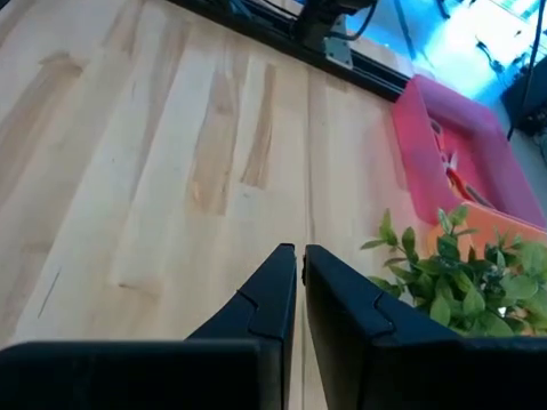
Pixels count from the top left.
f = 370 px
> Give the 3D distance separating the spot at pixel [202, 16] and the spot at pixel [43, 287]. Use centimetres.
Just about 43.8 cm.
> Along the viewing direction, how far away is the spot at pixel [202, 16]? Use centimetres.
Somewhere near 54.3 cm.
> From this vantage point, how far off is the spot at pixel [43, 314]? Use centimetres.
It's 26.1 cm away.
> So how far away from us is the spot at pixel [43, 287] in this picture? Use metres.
The camera is 0.270 m from the spot at pixel [43, 287].
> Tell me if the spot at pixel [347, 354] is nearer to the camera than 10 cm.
yes
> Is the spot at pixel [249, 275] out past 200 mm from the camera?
yes
